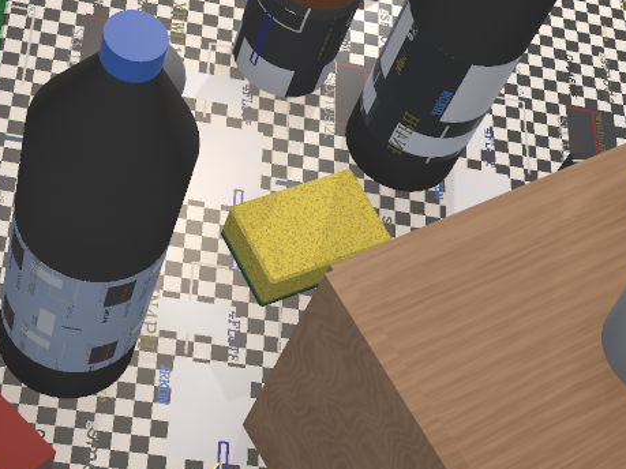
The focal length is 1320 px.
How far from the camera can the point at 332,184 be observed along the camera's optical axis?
0.935 m

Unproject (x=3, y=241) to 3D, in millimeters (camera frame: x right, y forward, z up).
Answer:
(-206, 887, -5)

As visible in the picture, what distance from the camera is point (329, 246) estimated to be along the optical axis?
0.908 meters

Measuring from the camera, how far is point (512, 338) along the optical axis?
70.5 cm

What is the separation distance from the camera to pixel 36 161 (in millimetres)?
651

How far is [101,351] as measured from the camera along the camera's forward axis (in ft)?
2.598

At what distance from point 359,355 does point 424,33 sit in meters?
0.266

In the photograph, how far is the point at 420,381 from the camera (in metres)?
0.677

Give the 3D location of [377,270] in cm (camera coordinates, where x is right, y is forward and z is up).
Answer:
(3.4, 70.5, -1.9)

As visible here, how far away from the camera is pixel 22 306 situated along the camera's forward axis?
76.5cm

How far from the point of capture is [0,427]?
779 mm

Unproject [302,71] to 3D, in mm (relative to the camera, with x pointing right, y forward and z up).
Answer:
(-8, 979, 120)

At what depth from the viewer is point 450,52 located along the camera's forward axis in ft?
2.827

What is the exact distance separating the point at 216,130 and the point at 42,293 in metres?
0.277
